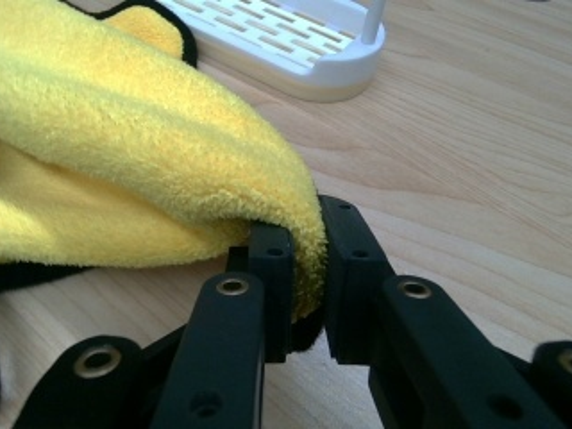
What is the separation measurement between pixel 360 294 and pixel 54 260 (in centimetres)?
7.8

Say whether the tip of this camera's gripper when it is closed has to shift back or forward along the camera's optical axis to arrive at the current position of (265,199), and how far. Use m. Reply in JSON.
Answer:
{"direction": "back", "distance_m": 0.024}

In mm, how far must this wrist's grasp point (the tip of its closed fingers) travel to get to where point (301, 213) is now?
23

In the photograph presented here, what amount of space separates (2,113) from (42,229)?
1.18 inches

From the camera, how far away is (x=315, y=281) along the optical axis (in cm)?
9.2

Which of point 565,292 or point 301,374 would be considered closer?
point 301,374

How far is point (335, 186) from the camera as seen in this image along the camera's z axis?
0.174 metres

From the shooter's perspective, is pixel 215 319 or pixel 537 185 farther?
pixel 537 185

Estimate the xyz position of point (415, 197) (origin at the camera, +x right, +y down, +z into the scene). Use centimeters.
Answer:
(5.7, -0.8, 17.5)

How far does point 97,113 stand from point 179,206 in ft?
0.088

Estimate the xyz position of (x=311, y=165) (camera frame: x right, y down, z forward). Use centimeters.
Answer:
(1.2, -2.3, 17.9)

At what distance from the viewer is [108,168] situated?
84 millimetres

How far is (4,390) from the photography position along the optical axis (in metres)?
0.113

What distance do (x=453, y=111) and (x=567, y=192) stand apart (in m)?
0.067

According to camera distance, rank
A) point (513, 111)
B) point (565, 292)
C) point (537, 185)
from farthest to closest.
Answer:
1. point (513, 111)
2. point (537, 185)
3. point (565, 292)

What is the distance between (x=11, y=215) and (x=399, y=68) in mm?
212

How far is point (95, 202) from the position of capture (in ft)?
0.336

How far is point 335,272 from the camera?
0.081 m

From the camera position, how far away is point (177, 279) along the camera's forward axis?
0.459 ft

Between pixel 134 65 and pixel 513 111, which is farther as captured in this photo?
pixel 513 111

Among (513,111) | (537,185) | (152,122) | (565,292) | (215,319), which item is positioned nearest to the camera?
(215,319)

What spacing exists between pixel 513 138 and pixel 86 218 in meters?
0.205

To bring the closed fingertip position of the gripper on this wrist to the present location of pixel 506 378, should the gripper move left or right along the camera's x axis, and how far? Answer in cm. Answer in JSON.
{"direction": "right", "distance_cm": 2.4}

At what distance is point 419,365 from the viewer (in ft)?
0.183

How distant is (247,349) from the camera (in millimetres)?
56

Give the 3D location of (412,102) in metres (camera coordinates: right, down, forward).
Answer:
(0.068, -0.061, 0.214)

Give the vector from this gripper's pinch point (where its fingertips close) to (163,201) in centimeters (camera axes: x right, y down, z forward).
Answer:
(-3.2, -1.0, -2.4)
